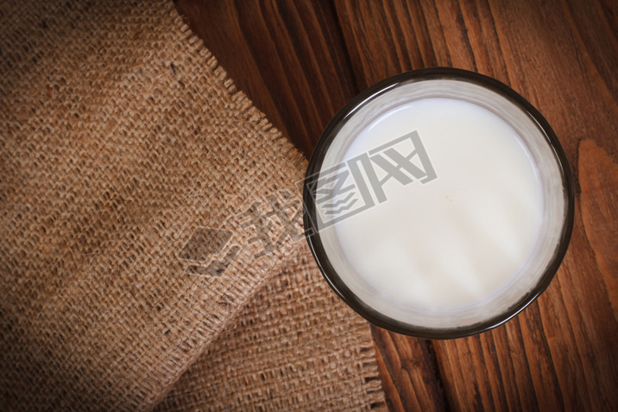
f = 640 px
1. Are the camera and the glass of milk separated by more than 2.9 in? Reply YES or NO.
YES.
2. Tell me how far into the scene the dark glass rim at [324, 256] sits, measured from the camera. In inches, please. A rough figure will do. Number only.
7
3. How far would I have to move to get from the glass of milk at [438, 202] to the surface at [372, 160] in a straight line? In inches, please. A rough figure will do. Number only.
1
